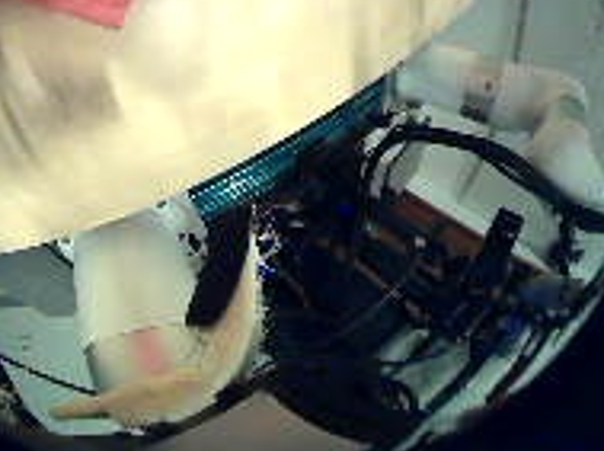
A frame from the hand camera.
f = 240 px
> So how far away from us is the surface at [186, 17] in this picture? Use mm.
About 77 millimeters.
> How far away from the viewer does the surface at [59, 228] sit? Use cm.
About 13.0 centimeters.
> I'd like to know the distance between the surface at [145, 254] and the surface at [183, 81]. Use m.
About 0.130 meters.
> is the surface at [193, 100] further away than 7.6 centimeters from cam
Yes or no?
Yes.
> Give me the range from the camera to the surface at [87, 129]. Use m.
About 0.091 meters.
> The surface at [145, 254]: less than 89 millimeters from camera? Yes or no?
No.
